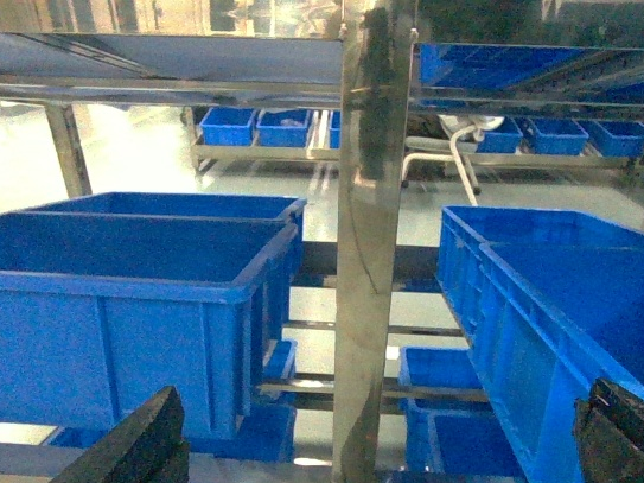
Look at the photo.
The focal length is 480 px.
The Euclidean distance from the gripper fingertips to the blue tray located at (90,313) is 42 cm.
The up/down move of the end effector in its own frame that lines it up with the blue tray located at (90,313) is 17 cm down.
